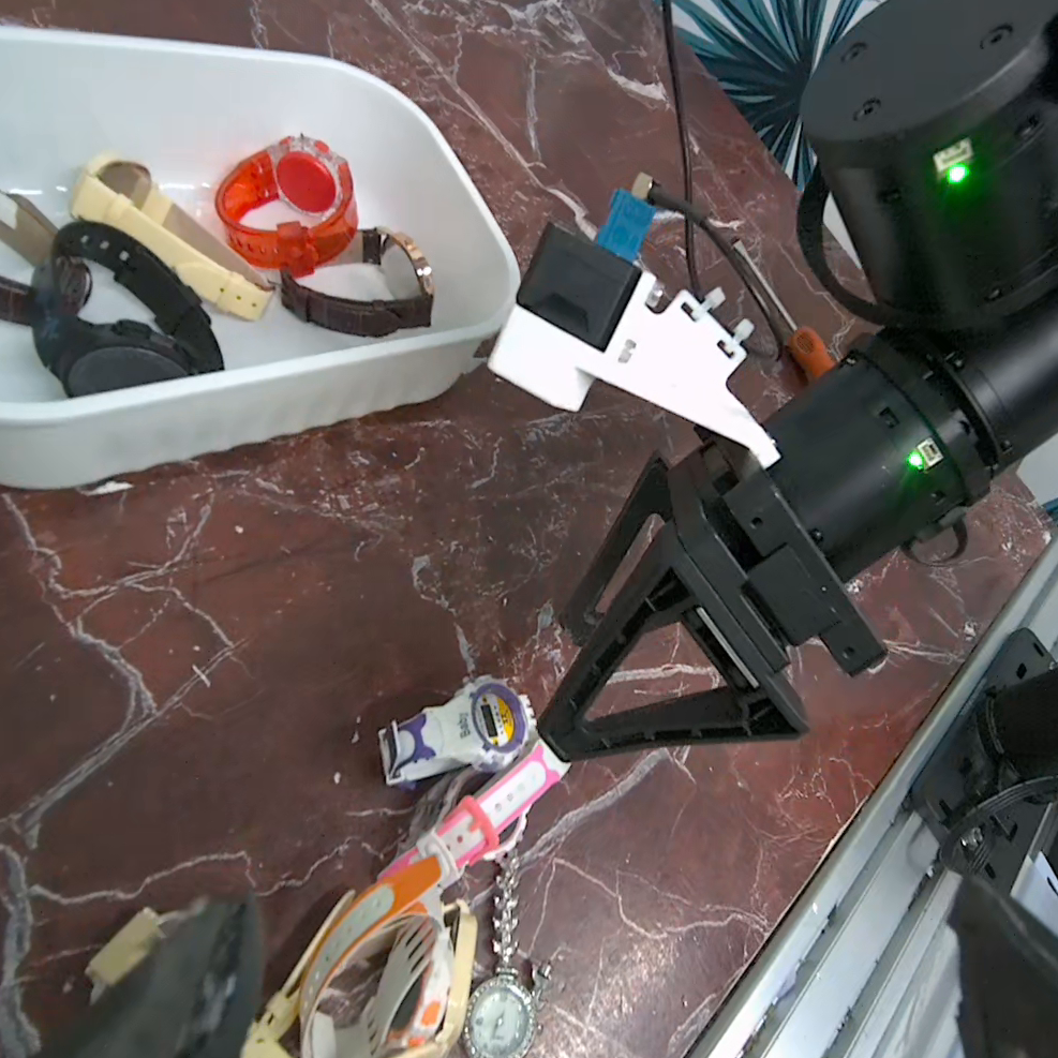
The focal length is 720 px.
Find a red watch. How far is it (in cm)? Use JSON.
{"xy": [296, 170], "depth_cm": 35.9}
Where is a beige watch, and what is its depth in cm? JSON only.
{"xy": [117, 197], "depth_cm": 29.5}
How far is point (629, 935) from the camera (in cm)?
29.8
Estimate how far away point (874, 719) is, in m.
0.424
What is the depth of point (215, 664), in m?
0.270
